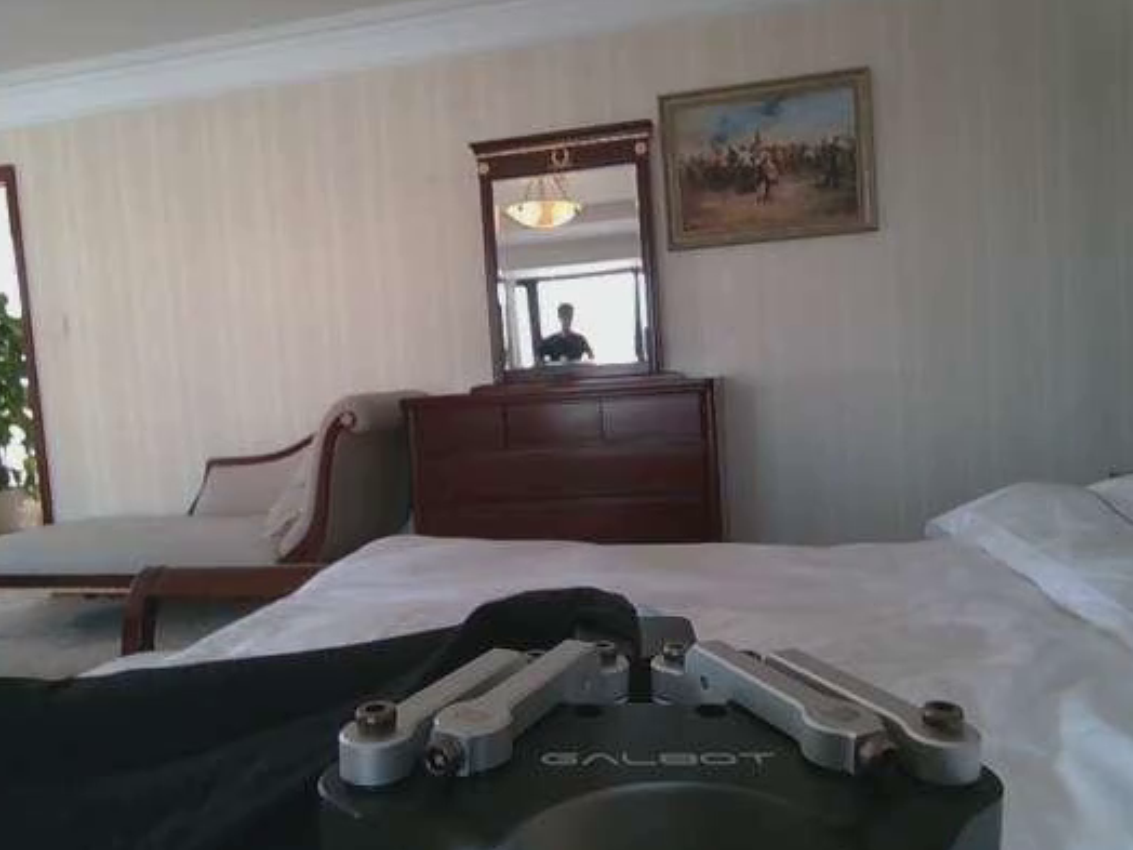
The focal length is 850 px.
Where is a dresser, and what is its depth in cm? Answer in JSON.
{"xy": [589, 461], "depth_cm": 304.5}
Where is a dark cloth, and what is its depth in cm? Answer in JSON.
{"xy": [569, 344], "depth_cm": 349.3}
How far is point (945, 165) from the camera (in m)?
3.165
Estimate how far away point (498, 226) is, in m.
3.494
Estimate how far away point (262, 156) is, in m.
3.740
